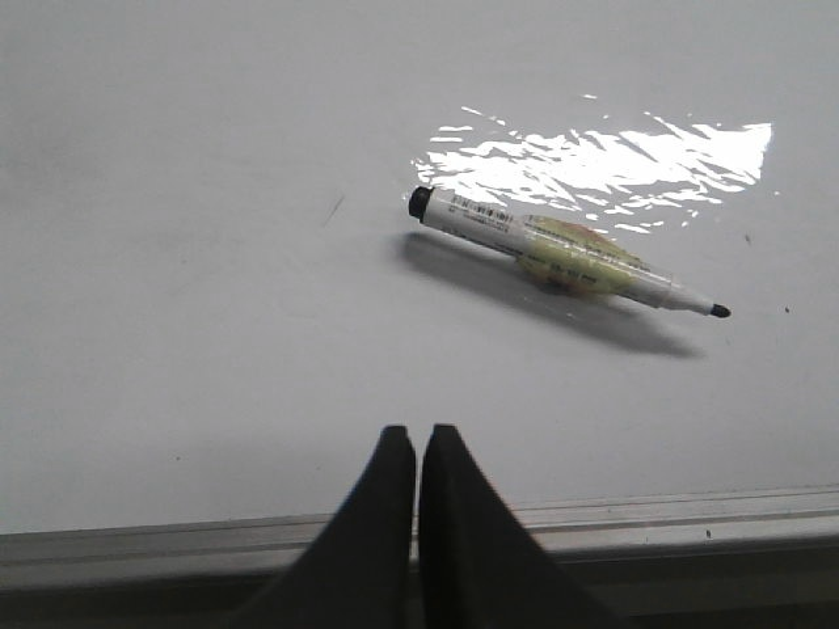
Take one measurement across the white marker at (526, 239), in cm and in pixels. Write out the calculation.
True size ≈ 13.1 cm
Opposite edges: (410, 194), (725, 318)
Apparent size = √((725 − 410)² + (318 − 194)²) = 339 px
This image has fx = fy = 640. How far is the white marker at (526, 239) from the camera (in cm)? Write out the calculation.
Distance from the camera = focal length × true size / apparent size = 640 × 13.1 / 339 = 24.7 cm
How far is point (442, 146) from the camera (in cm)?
29.4
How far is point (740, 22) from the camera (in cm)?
32.1
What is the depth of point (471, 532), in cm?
7.9
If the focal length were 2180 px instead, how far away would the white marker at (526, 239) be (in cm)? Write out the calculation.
Distance from the camera = focal length × true size / apparent size = 2180 × 13.1 / 339 = 84.2 cm
